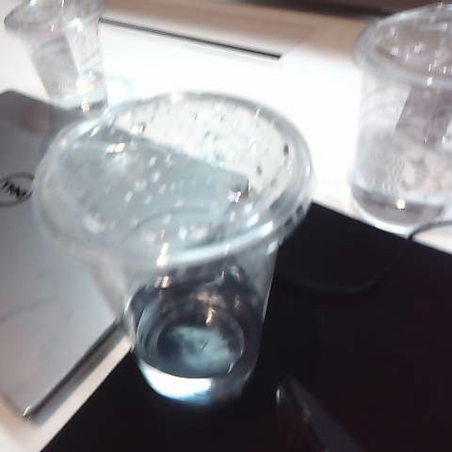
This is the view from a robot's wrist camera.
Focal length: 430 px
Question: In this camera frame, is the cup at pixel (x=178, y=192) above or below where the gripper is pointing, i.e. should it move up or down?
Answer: up

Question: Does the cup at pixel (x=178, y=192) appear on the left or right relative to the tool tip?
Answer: right

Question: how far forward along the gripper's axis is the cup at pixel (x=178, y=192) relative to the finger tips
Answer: ~2.4 inches

